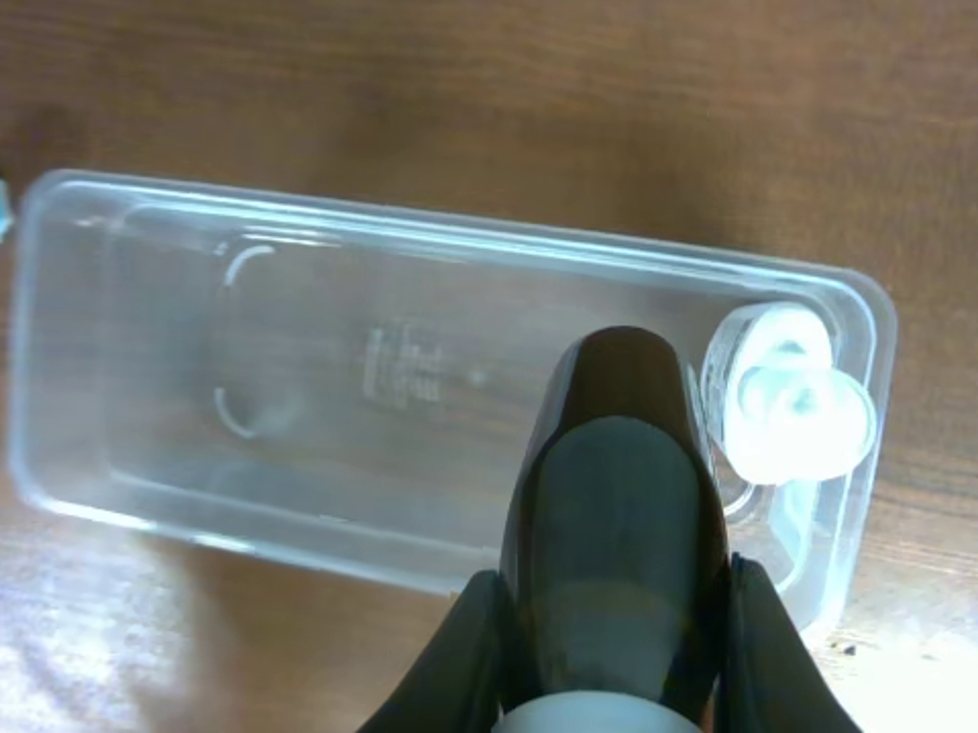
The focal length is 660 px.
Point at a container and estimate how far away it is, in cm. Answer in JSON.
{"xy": [288, 349], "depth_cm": 34.6}
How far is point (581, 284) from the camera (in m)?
0.324
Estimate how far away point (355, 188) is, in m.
0.335
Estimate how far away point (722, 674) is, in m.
0.066
